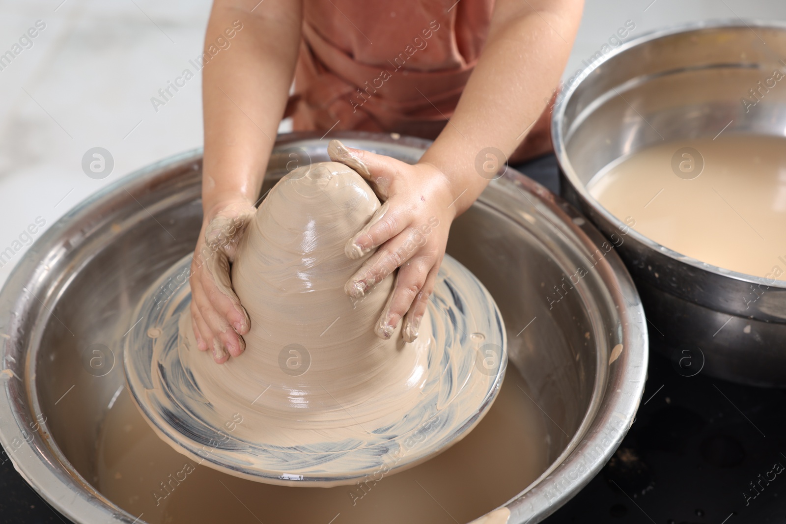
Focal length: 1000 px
Checking the surface at (x=332, y=420) against the surface at (x=691, y=188), the one with less depth is the surface at (x=332, y=420).
Checking the surface at (x=60, y=254) against the wet clay at (x=312, y=322), the one with less depth is the wet clay at (x=312, y=322).
The surface at (x=478, y=110) lies at roughly 0.732 meters from the camera.
The segment joining the surface at (x=478, y=110) and the wet clay at (x=312, y=322) has a length of 0.209 meters.
The surface at (x=60, y=254) and the surface at (x=332, y=420) are 0.261 meters apart.
